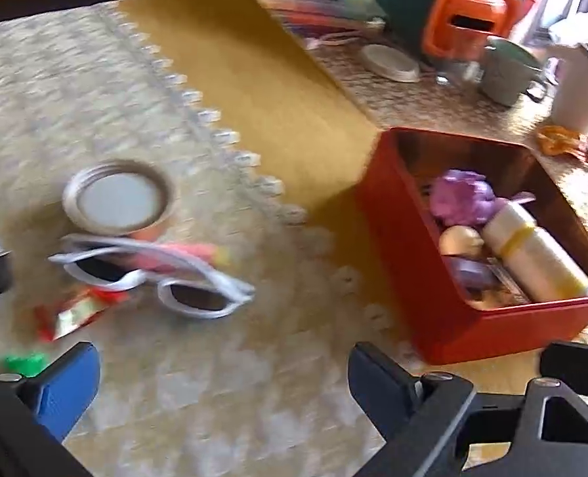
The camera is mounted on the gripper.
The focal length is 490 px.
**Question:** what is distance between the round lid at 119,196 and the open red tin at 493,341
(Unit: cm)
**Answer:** About 28.7 cm.

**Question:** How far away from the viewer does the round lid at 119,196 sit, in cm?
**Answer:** About 33.6 cm.

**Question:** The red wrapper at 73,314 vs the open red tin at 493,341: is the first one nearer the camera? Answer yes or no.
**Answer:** Yes.

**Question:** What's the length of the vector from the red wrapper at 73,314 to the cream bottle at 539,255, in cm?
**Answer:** About 35.1 cm.

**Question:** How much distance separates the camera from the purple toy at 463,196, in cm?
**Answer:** About 38.6 cm.

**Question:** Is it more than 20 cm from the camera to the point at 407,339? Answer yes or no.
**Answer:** Yes.

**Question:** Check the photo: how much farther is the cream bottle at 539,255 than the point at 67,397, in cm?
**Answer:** About 26.5 cm.

